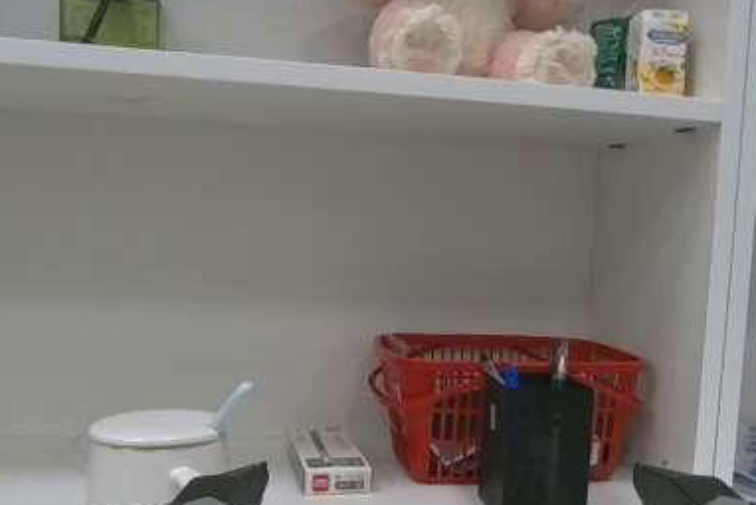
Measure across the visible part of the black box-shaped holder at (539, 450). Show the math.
Real size: about 8.3 cm
Edges: (484, 447), (589, 453)
Size in pixels = sqrt((589 - 484)^2 + (453 - 447)^2) = 105 px
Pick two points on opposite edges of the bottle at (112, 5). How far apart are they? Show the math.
Real size: about 9.0 cm
Edges: (60, 5), (159, 5)
Size in pixels = 159 - 60 = 99 px
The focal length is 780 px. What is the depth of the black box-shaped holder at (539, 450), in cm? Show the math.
Distance = focal length * real size / size in pixels = 780 * 8.3 / 105 = 61.7 cm
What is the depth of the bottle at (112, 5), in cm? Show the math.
Distance = focal length * real size / size in pixels = 780 * 9.0 / 99 = 70.9 cm
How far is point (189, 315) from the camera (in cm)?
80.2
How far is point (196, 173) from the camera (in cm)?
79.0
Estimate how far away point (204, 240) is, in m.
0.798
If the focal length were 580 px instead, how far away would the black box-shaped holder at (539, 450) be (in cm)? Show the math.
Distance = focal length * real size / size in pixels = 580 * 8.3 / 105 = 45.8 cm
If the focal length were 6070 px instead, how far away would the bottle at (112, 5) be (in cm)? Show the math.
Distance = focal length * real size / size in pixels = 6070 * 9.0 / 99 = 551.8 cm
